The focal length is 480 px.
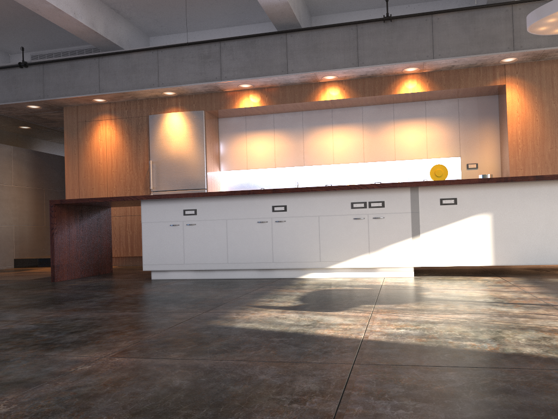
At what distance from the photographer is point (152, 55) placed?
7.31m

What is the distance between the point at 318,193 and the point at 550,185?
2255 mm

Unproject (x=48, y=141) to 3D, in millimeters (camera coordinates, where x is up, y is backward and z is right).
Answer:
(1579, -9652, -5018)

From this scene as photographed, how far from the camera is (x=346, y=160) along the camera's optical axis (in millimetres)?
7713

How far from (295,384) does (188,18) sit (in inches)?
293

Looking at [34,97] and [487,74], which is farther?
[34,97]

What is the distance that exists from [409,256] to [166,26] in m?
5.83

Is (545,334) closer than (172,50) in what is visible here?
Yes

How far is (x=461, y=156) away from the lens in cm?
735

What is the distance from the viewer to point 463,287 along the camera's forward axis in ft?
13.2

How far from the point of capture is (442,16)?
6.42 m

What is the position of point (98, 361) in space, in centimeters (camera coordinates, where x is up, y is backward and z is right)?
(-60, -205, -85)

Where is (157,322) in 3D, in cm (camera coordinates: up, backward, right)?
(-62, -292, -86)

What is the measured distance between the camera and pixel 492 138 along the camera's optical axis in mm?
7253

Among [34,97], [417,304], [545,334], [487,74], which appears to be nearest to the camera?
[545,334]

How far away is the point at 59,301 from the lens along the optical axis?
398 cm

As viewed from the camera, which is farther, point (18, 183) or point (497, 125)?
point (18, 183)

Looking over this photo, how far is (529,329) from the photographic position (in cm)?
239

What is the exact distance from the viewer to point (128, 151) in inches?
312

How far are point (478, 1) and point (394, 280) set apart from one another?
4.83 meters

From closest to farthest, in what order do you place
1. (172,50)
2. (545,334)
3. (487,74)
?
(545,334), (487,74), (172,50)

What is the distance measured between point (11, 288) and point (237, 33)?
5.31 meters

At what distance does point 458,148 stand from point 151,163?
482 cm
